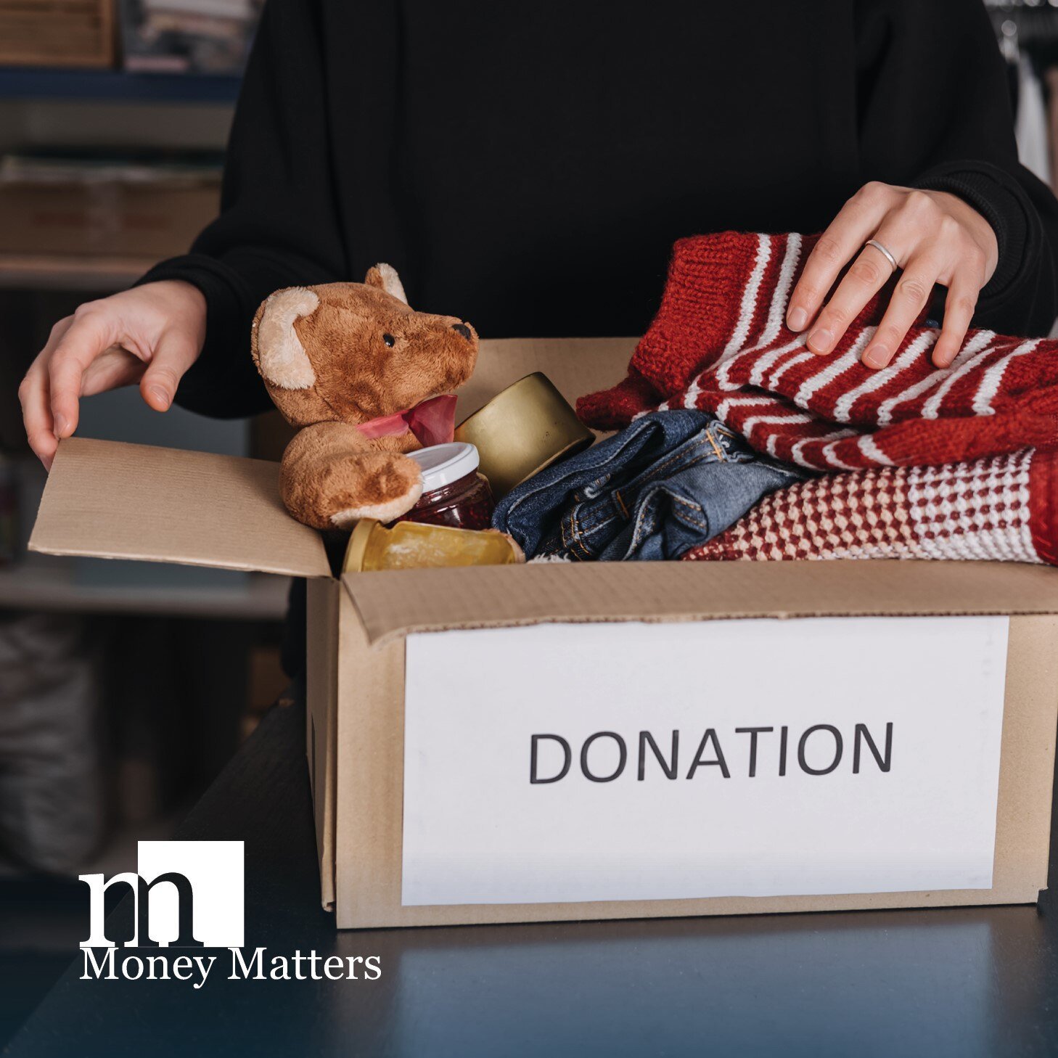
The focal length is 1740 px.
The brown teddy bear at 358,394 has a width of 0.131 metres.
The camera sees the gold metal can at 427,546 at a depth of 0.817 metres.
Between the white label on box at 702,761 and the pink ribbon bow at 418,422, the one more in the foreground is the white label on box.
